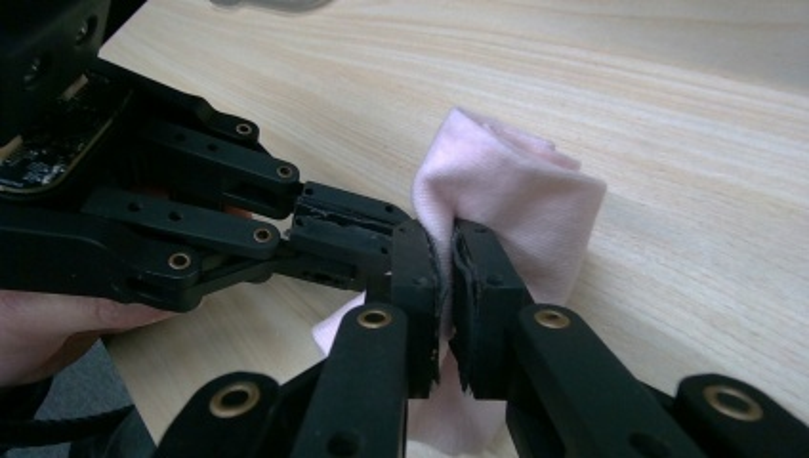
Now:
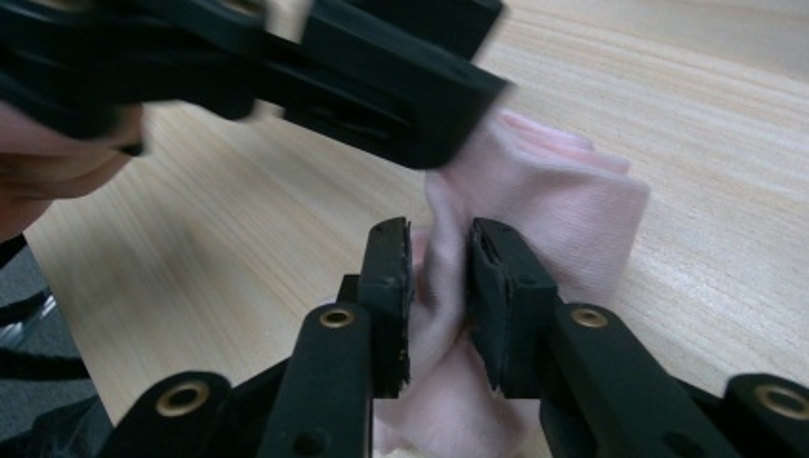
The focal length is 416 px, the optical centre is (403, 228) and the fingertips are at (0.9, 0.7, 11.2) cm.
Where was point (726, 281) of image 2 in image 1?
[672, 258]
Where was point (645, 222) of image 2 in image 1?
[603, 213]
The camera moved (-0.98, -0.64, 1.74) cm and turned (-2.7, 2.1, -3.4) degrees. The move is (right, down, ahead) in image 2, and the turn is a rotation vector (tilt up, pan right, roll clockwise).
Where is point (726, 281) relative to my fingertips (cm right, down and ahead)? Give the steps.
In image 1: (672, 258)
Lens distortion: small
Without the rotation = (672, 258) rotated by (2.7, -2.1, 3.4) degrees = (648, 253)
Shift in x = 648 - 726 = -78 px
Pixels from centre = 648 - 403 = 245 px
Depth = (focal length × move right - pixels from centre × move ahead) / shift = (416 × (-0.98) - 245 × 1.74) / (-78) = (-407.68 - 426.3) / (-78) = -833.98 / (-78) = 10.7 cm
Right of the camera = (x - centre x) × depth / focal length = (726 - 403) × 10.7 / 416 = 8.3 cm
Down from the camera = (y - centre y) × depth / focal length = (281 - 228) × 10.7 / 416 = 1.4 cm
From the fingertips = (right, down, depth) - fingertips = (8.3, 1.4, 10.7) - (0.9, 0.7, 11.2) = (7.4, 0.7, -0.5) cm
Between the fingers? no
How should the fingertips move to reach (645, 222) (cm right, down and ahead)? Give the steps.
In image 1: (603, 213)
Lens distortion: small
Without the rotation = (603, 213) rotated by (2.7, -2.1, 3.4) degrees = (586, 205)
Shift in x = 586 - 645 = -59 px
Pixels from centre = 586 - 403 = 183 px
Depth = (focal length × move right - pixels from centre × move ahead) / shift = (416 × (-0.98) - 183 × 1.74) / (-59) = (-407.68 - 318.42) / (-59) = -726.1 / (-59) = 12.3 cm
Right of the camera = (x - centre x) × depth / focal length = (645 - 403) × 12.3 / 416 = 7.2 cm
Down from the camera = (y - centre y) × depth / focal length = (222 - 228) × 12.3 / 416 = -0.2 cm
From the fingertips = (right, down, depth) - fingertips = (7.2, -0.2, 12.3) - (0.9, 0.7, 11.2) = (6.3, -0.9, 1.1) cm
Between the fingers? no
